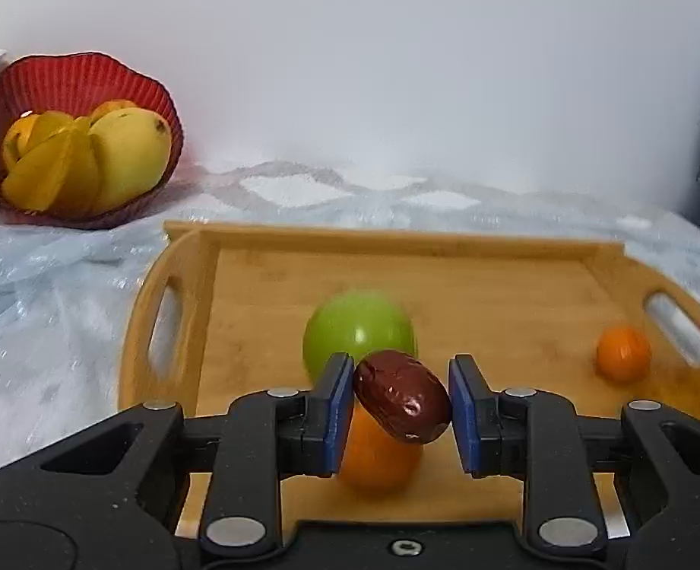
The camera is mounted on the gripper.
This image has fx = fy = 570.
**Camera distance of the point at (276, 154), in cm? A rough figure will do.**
roughly 66 cm

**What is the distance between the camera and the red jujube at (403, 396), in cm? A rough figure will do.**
roughly 13 cm

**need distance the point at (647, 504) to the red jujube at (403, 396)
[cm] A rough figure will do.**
roughly 7 cm

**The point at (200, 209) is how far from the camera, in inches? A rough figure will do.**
roughly 20 in

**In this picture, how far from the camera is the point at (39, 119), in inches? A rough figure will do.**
roughly 16 in

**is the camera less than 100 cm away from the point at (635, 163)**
yes

